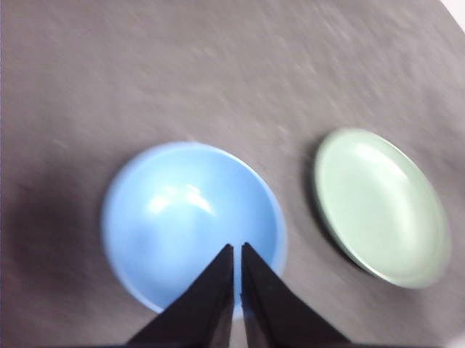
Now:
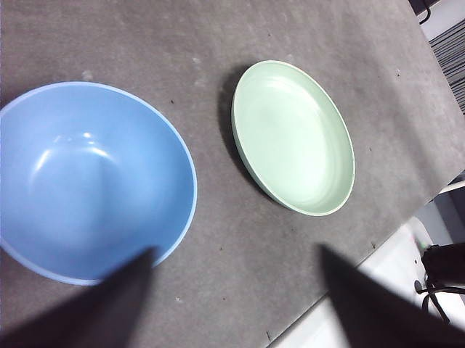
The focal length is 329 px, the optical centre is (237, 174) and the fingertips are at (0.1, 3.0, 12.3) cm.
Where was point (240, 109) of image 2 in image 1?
[325, 174]
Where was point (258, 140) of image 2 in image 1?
[340, 204]
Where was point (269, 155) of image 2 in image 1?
[351, 219]
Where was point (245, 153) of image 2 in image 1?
[330, 216]
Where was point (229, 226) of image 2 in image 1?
[308, 285]
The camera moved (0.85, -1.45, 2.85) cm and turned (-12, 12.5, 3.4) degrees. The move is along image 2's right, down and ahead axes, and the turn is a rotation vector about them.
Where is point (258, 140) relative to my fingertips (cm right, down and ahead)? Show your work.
Match in image 1: (340, 204)
Lens distortion: small
Corrected for the turn = (340, 204) rotated by (12, -12.5, -3.4) degrees = (265, 131)
Disparity in y = 131 - 140 = -9 px, too small to triangulate
Estimated depth ≈ 37.7 cm
Right of the camera = (x - centre x) × depth / focal length = (258 - 237) × 37.7 / 329 = 2.4 cm
Down from the camera = (y - centre y) × depth / focal length = (140 - 174) × 37.7 / 329 = -3.9 cm
Offset = (right, down, depth) - fingertips = (2.4, -3.9, 37.7) - (0.1, 3.0, 12.3) = (2.3, -6.9, 25.4) cm
Between the fingers? no
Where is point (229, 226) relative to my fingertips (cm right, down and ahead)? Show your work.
Match in image 1: (308, 285)
Lens distortion: small
Corrected for the turn = (308, 285) rotated by (12, -12.5, -3.4) degrees = (237, 208)
Disparity in y = 208 - 226 = -18 px
Pixels from centre = 208 - 174 = 34 px
Depth = (focal length × move down - pixels from centre × move ahead) / disparity = (329 × (-1.45) - 34 × 2.85) / (-18) = (-477.05 - 96.9) / (-18) = -573.95 / (-18) = 31.9 cm
Right of the camera = (x - centre x) × depth / focal length = (229 - 237) × 31.9 / 329 = -0.8 cm
Down from the camera = (y - centre y) × depth / focal length = (226 - 174) × 31.9 / 329 = 5.0 cm
Offset = (right, down, depth) - fingertips = (-0.8, 5.0, 31.9) - (0.1, 3.0, 12.3) = (-0.9, 2.0, 19.6) cm
Between the fingers? no
